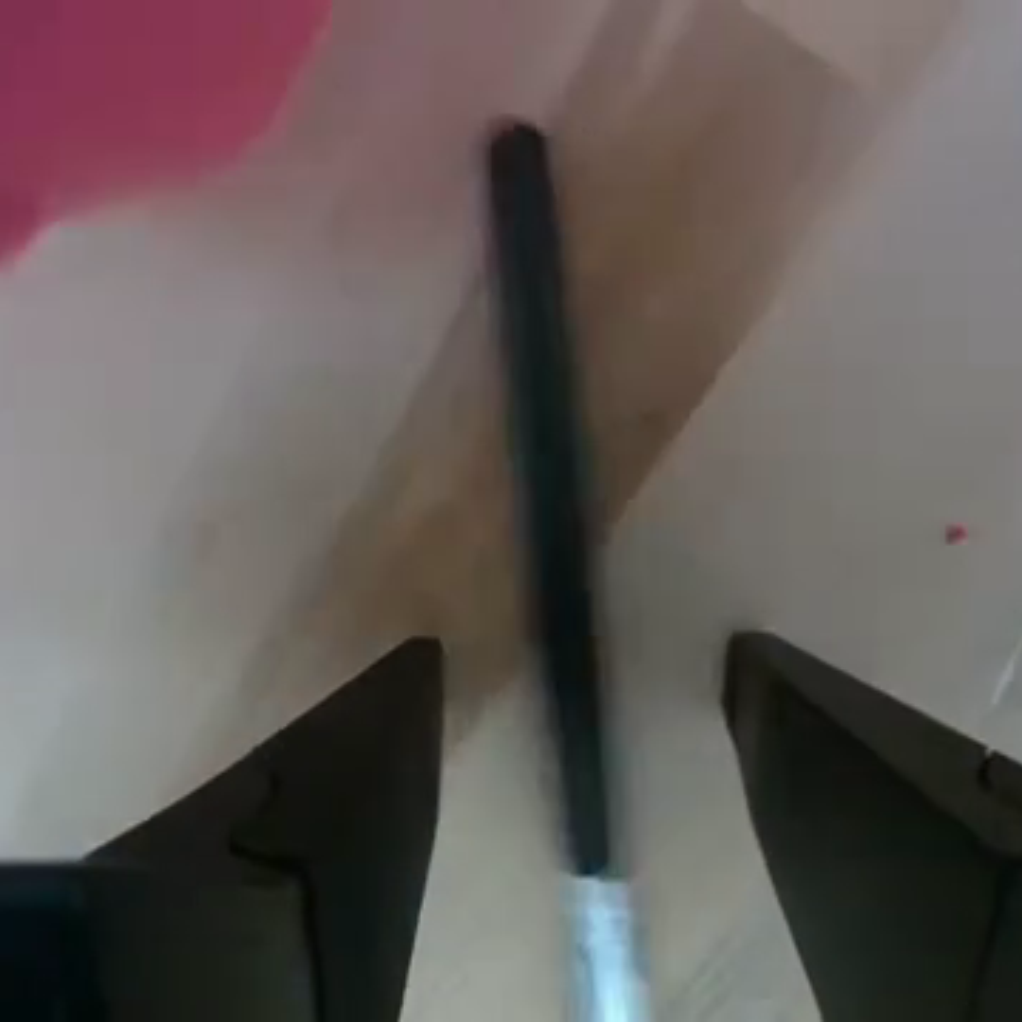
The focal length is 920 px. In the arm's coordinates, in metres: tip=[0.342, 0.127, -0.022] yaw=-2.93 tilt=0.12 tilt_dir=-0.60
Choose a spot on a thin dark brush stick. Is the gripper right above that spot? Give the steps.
Thin dark brush stick: pixel (546, 486)
Going straight down, the gripper lands at: (605, 680)
Offset right in the picture ≈ -0.006 m
Offset up in the picture ≈ 0.026 m
Picture right, in the arm's axes = (cos(yaw), sin(yaw)) = (cos(-2.93), sin(-2.93)) = (-0.978, -0.210)
Picture up, in the arm's axes = (-sin(yaw), cos(yaw)) = (0.210, -0.978)
Move = offset right * picture right + offset up * picture up = -0.006 * (-0.978, -0.210) + 0.026 * (0.210, -0.978) = (0.011, -0.024) m
Target = tip + move = (0.342, 0.127) + (0.011, -0.024) = (0.353, 0.103) m
Length of the move = sqrt(0.011^2 + (-0.024)^2) = 0.026 m
Lined up (within 0.02 m)? 0.026 >= 0.02, so no
